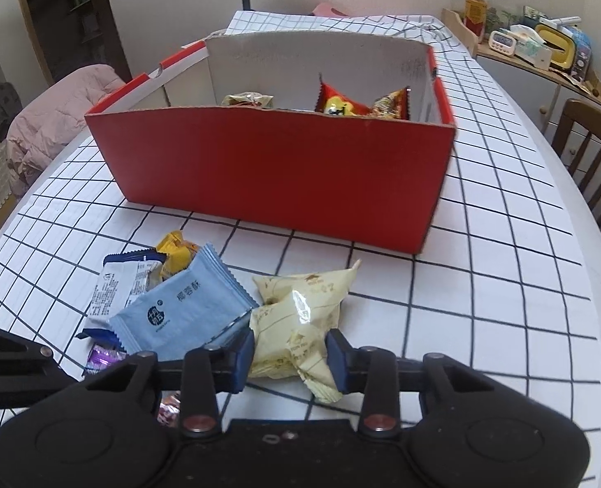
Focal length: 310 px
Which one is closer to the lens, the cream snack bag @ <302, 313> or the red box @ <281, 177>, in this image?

Looks like the cream snack bag.

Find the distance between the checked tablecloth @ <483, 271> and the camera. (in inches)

That's 8.1 inches.

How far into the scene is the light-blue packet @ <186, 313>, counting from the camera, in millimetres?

It's 167 millimetres away.

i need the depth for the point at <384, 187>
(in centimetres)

Around 17.5 centimetres.

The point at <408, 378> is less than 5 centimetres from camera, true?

nope

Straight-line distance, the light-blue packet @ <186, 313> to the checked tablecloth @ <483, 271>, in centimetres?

Roughly 21.1 centimetres in a straight line.

